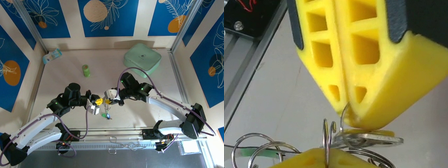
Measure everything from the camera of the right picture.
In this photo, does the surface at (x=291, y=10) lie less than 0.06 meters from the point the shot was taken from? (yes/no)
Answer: No.
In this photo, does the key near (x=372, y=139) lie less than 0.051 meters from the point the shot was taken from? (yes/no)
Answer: No.
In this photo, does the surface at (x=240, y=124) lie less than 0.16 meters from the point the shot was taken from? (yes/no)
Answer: No.
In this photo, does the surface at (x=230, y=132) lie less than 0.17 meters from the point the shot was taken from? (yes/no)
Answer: No.
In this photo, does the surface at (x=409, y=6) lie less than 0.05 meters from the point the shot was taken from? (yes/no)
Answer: No.
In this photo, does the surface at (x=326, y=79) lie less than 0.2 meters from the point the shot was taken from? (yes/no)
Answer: Yes.
